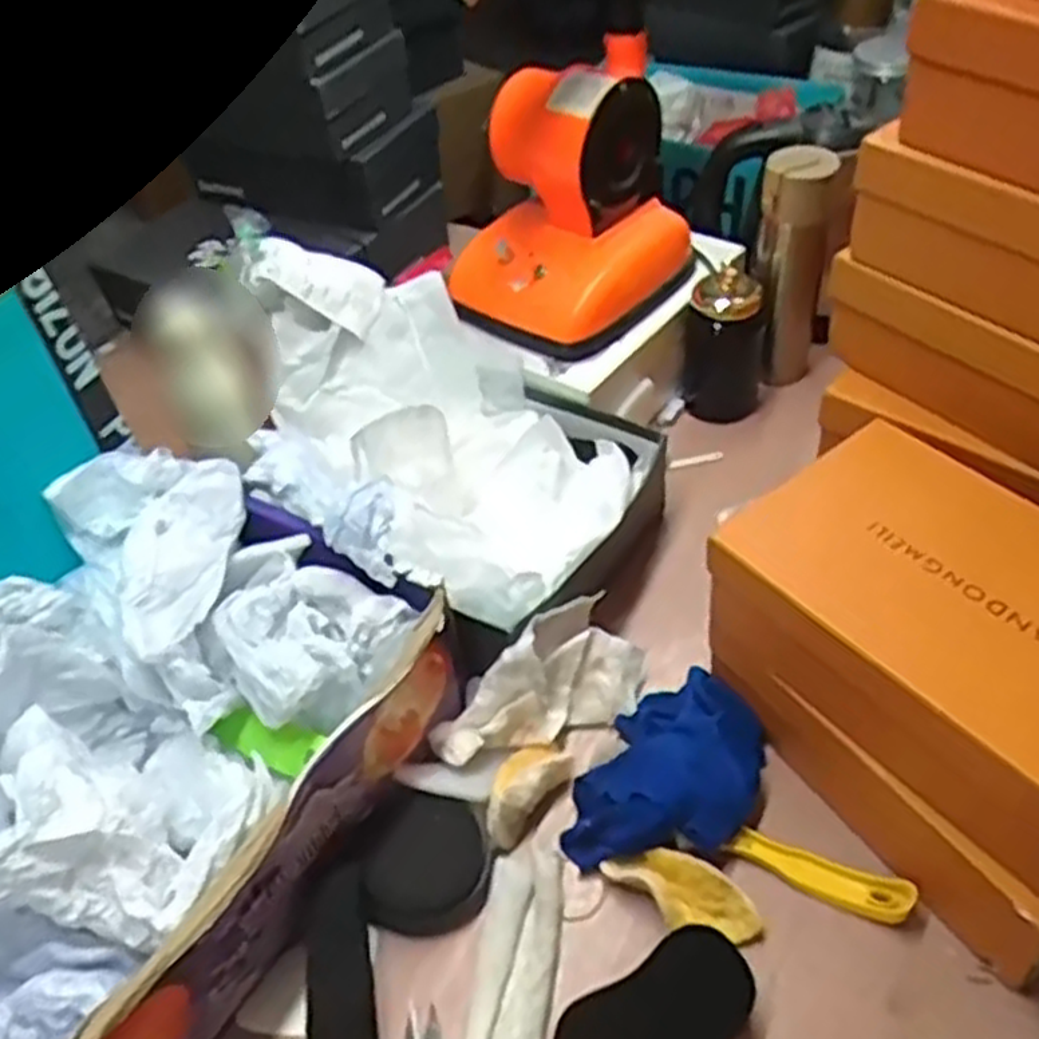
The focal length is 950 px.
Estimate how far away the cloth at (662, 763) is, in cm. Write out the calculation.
Edges: (694, 666), (694, 852)
True span ≈ 13.4 cm
Span in pixels = 852 − 666 = 186 px
Distance = focal length × true span / span in pixels = 950 × 13.4 / 186 = 68.4 cm
